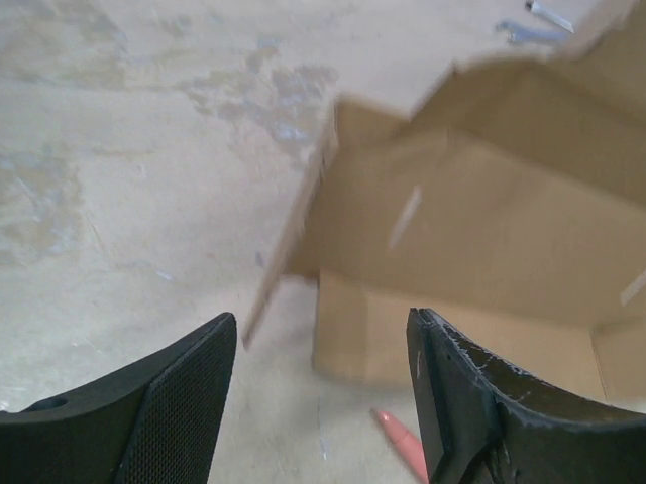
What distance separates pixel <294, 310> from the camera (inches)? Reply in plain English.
From the lens, pixel <294, 310> is about 9.9 in away.

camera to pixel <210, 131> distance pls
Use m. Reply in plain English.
From the lens, pixel <210, 131> is about 0.305 m away.

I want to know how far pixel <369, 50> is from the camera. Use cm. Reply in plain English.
The range from the camera to pixel <369, 50> is 39.7 cm.

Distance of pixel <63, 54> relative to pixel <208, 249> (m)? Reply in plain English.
The straight-line distance between pixel <208, 249> and pixel <63, 54> is 0.182 m.

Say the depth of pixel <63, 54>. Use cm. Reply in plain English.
Pixel <63, 54> sits 31.1 cm from the camera.

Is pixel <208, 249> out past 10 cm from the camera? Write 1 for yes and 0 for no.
1

